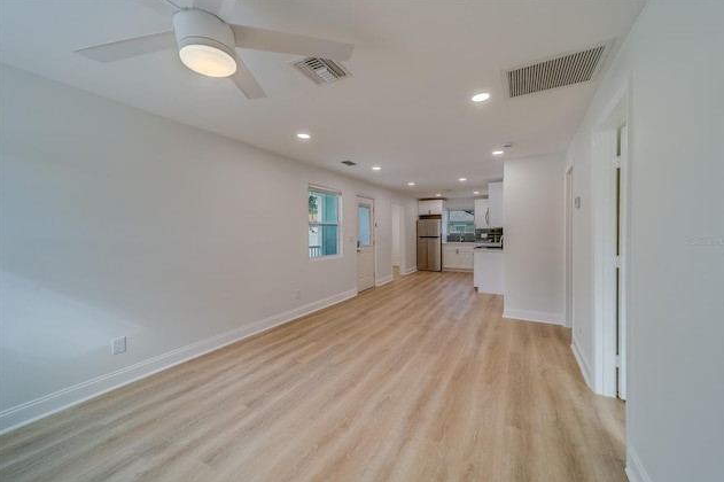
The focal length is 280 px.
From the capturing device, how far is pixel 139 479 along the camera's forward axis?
1.48 metres

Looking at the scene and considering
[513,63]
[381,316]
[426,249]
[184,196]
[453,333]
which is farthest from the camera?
[426,249]

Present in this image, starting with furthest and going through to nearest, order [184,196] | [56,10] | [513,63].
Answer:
[184,196] → [513,63] → [56,10]

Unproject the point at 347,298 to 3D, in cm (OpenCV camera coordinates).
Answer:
(-28, 112, 543)

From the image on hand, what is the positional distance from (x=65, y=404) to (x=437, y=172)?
5268mm

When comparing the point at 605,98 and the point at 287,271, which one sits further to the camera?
the point at 287,271

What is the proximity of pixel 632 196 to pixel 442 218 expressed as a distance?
773 cm

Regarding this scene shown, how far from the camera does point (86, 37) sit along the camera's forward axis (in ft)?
5.19

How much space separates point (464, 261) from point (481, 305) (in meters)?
4.14

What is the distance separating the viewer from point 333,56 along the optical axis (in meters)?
1.35

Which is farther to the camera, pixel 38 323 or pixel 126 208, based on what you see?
pixel 126 208

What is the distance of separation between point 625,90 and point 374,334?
3.12 metres

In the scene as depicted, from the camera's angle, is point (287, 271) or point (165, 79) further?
point (287, 271)

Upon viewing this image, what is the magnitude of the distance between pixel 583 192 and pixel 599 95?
820mm

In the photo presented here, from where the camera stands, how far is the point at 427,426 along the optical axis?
184cm

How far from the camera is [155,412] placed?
6.68ft

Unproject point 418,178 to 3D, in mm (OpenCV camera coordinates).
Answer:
(1145, -1269, 5692)

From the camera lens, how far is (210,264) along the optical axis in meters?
3.09

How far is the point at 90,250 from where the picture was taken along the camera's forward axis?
2233 millimetres

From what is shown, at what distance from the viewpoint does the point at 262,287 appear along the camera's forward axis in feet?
12.2

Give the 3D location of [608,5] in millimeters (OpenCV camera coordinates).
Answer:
(1166, -1114, 1318)

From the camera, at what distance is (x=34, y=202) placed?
1.98 metres

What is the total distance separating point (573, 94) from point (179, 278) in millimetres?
3836
